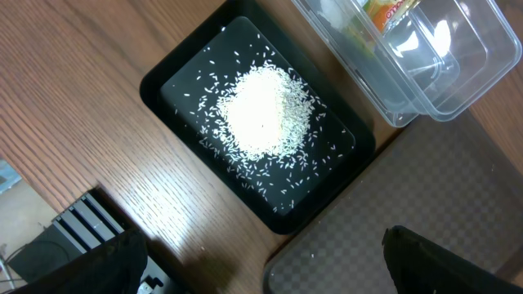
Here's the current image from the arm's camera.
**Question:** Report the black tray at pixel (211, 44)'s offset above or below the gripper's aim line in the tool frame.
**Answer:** up by 39 millimeters

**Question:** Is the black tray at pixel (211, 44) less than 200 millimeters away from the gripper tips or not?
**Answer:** no

